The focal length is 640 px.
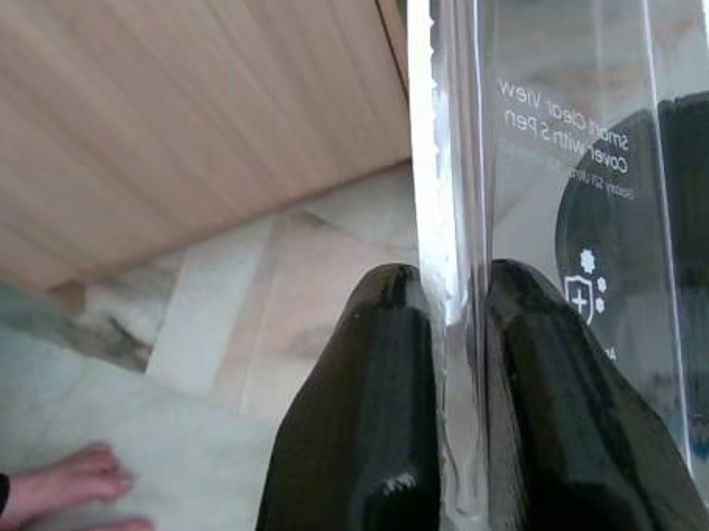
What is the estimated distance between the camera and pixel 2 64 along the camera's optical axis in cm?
53.1

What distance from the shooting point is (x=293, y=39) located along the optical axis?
56.7 cm

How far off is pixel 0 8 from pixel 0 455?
613 millimetres

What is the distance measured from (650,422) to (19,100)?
0.62 meters

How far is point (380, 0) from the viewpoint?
1.798ft

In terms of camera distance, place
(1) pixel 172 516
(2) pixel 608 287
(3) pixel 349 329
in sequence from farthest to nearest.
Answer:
(1) pixel 172 516 > (2) pixel 608 287 > (3) pixel 349 329

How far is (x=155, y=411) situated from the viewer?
82.9 centimetres

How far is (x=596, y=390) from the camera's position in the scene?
63mm

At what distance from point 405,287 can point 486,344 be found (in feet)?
0.04

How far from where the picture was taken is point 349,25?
1.854ft

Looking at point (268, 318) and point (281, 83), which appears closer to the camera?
point (281, 83)

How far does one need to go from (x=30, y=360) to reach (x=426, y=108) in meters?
0.95

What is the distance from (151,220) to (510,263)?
729 mm

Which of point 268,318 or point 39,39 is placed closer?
point 39,39

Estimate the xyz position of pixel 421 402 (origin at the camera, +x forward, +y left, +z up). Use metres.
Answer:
(0.064, -0.007, -0.014)

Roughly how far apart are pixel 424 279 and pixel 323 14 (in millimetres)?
514

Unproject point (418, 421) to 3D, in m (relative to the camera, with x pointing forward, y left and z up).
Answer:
(0.063, -0.006, -0.015)

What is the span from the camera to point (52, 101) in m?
0.57

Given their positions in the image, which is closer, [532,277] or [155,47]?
[532,277]

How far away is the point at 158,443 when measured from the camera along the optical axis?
2.664ft

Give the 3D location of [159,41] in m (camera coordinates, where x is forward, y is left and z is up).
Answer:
(0.542, 0.165, 0.191)

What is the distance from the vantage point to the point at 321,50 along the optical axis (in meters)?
0.58

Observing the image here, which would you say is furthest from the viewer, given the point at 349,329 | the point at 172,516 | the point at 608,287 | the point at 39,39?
the point at 172,516
